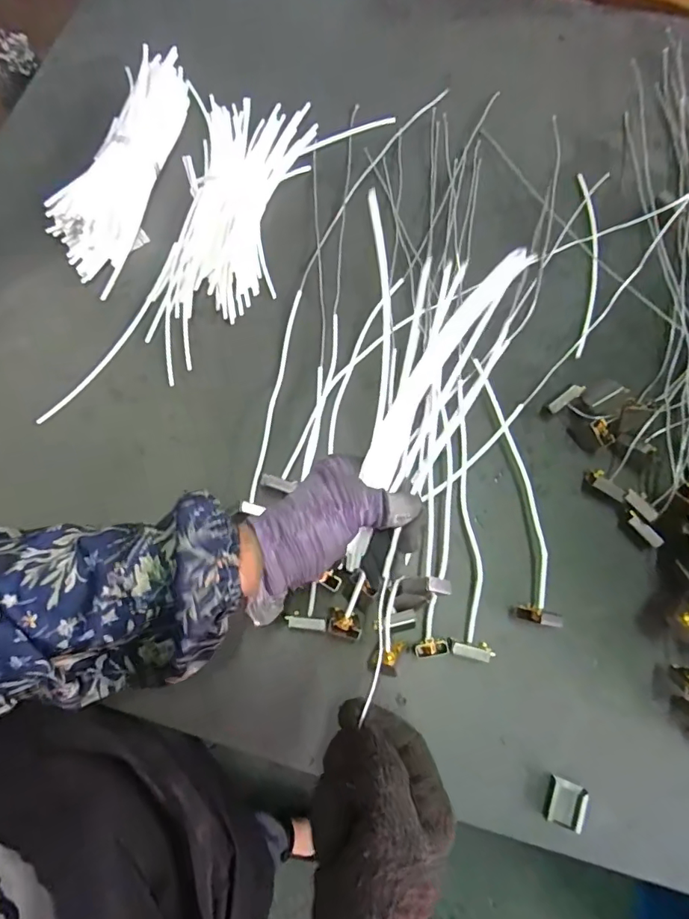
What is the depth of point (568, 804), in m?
0.40
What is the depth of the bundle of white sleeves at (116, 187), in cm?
59.8
